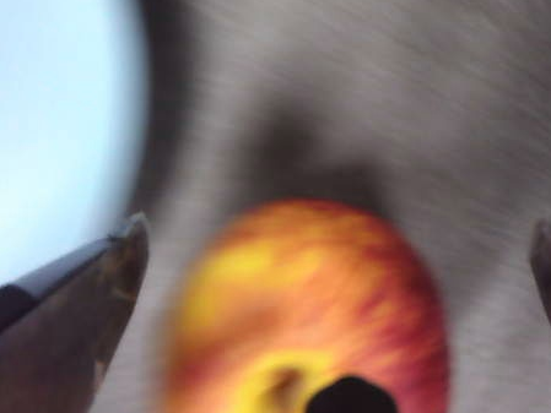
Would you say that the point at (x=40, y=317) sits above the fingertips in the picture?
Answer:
No.
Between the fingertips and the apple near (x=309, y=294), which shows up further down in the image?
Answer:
The apple near (x=309, y=294) is further down in the image.
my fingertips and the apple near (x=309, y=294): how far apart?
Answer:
2.2 centimeters away.
